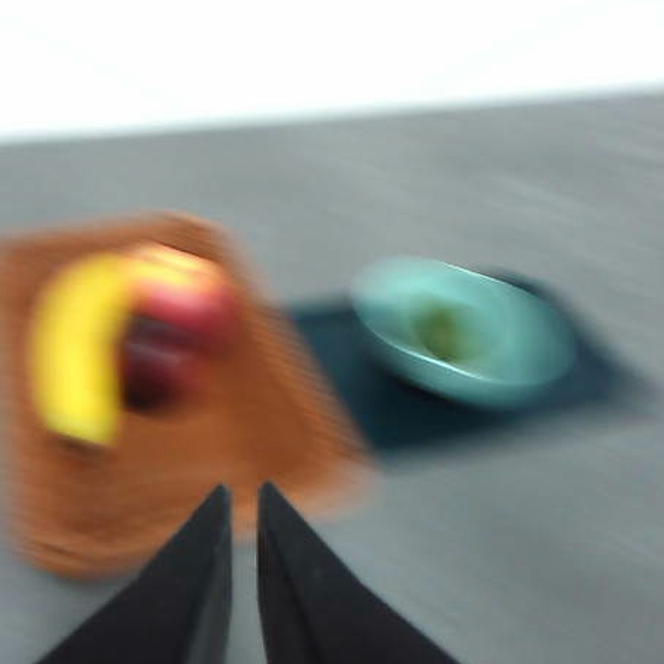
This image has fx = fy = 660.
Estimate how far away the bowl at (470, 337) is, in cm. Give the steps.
Real size: about 18.6 cm
Opposite edges: (351, 300), (567, 368)
Size in pixels = sqrt((567 - 351)^2 + (368 - 300)^2) = 226 px
Depth = focal length * real size / size in pixels = 660 * 18.6 / 226 = 54.3 cm
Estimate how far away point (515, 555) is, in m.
0.418
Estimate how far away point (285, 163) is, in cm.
78.4
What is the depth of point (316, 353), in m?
0.544
